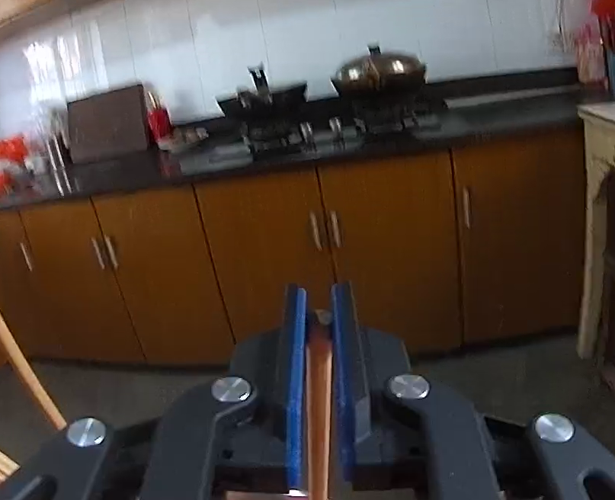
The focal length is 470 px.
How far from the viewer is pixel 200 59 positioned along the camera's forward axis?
5.638 ft

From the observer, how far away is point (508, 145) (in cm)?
116.3

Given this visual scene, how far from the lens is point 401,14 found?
1.549 meters

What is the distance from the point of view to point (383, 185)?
4.130 feet

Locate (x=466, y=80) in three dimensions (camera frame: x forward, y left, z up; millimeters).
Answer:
(1595, -598, 621)

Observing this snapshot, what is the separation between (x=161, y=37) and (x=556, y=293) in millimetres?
1755

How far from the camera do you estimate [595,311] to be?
4.018ft

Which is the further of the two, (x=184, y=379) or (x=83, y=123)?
(x=83, y=123)

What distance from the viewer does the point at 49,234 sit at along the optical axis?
1.483 meters

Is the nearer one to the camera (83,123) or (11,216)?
(11,216)

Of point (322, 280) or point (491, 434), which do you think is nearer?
point (491, 434)

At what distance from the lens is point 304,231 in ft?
4.404

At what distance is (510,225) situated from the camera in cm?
125.6

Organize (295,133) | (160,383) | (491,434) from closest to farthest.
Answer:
(491,434) < (295,133) < (160,383)

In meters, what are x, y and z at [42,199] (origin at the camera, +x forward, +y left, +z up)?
(1.438, 0.922, 0.148)

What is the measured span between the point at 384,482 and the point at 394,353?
30 millimetres

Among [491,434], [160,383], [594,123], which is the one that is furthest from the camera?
[160,383]

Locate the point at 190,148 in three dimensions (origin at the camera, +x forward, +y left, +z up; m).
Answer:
(1.670, 0.437, 0.369)

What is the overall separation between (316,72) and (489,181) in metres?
0.820

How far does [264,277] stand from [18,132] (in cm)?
155.6

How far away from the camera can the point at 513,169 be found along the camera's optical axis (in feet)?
3.900

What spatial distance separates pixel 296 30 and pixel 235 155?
0.599 m

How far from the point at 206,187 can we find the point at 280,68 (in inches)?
25.66
